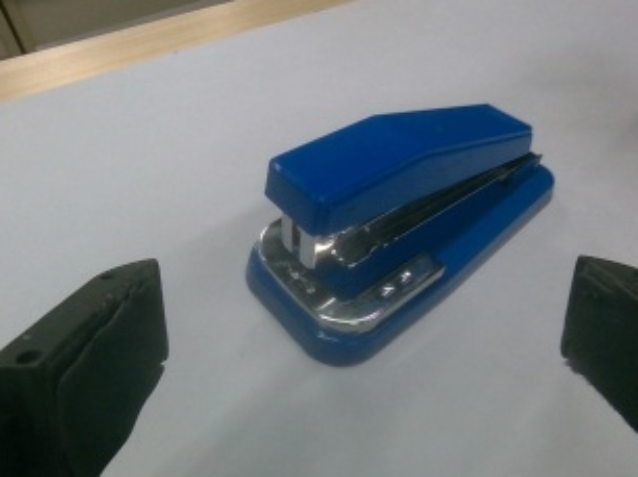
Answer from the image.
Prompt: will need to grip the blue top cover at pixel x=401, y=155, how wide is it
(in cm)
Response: 2.8 cm

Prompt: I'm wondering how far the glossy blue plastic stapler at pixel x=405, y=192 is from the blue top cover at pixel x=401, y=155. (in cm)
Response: 1.3 cm

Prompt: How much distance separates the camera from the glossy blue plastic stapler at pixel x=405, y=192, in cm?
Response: 13.6 cm

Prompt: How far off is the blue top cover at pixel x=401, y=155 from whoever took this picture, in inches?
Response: 5.0 in

